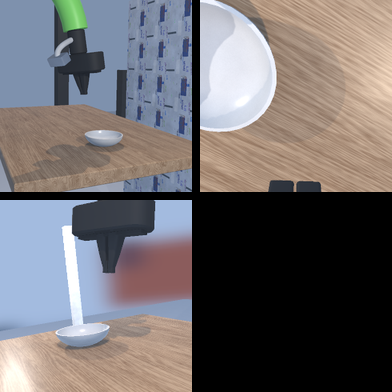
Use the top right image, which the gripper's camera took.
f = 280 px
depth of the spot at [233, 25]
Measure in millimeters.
Depth: 204 millimeters.
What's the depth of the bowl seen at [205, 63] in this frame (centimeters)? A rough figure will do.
It's 22 centimeters away.
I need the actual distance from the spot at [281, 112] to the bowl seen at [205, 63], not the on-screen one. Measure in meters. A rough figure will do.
Close to 0.07 meters.
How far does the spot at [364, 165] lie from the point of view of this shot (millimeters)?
257 millimeters or so.
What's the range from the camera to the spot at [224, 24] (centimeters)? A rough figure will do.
Roughly 21 centimeters from the viewpoint.
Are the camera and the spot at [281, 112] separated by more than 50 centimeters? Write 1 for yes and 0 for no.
0
